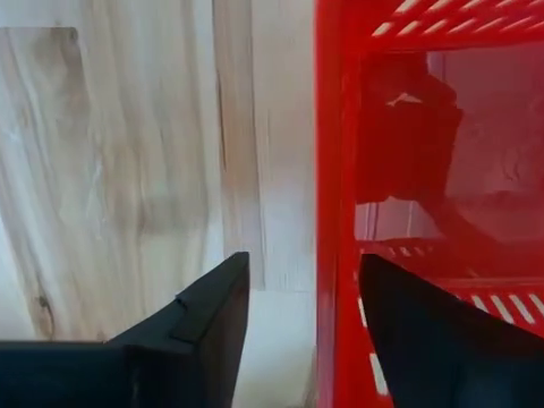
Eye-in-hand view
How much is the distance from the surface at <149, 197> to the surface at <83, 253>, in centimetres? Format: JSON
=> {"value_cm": 4.0}
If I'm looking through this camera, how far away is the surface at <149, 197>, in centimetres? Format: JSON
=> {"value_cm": 14.2}
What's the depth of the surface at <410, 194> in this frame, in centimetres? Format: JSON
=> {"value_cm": 13.4}
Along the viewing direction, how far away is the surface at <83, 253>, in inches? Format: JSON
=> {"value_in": 6.0}
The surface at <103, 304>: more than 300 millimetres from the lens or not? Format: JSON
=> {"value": false}
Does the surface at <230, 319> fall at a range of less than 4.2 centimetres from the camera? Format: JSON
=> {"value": false}
